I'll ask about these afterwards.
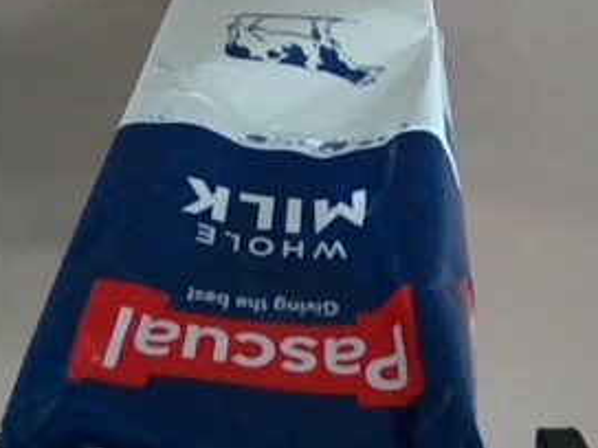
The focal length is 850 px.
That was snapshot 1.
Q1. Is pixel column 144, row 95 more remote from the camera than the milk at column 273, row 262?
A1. yes

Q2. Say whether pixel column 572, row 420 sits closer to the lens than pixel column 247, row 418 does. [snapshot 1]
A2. no

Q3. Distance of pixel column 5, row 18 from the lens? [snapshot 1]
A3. approximately 28.3 cm

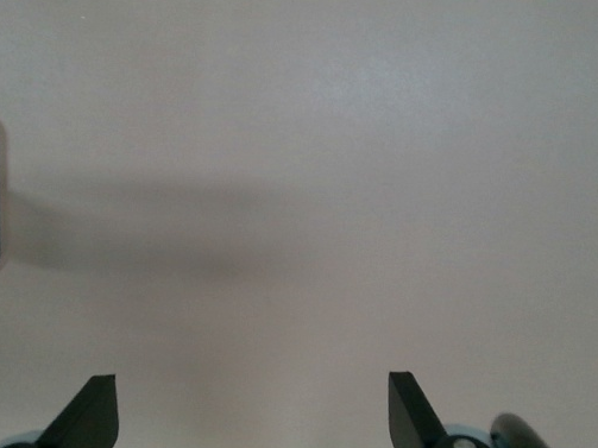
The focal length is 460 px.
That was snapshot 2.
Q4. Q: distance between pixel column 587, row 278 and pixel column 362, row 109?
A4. approximately 36.9 cm

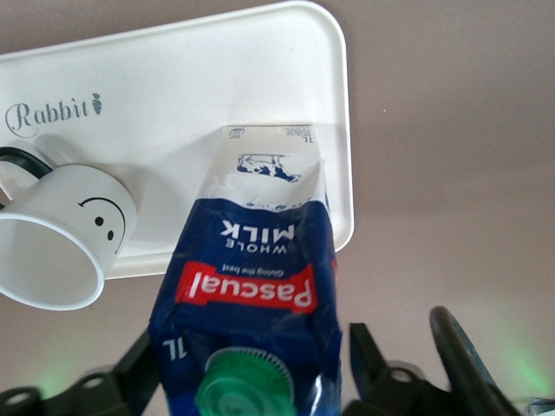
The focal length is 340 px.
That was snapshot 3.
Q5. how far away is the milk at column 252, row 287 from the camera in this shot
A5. approximately 13.6 cm

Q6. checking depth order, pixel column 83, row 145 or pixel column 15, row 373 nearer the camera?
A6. pixel column 83, row 145

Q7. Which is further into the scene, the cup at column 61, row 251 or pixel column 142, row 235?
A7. pixel column 142, row 235

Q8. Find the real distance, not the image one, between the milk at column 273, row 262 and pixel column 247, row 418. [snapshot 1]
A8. approximately 3.3 cm

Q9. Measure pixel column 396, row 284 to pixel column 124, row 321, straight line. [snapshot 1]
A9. approximately 4.4 cm

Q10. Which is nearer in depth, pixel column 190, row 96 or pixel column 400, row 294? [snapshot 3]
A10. pixel column 190, row 96

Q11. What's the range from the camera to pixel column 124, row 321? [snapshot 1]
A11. approximately 13.7 cm

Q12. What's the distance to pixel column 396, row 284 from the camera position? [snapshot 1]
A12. approximately 14.4 cm

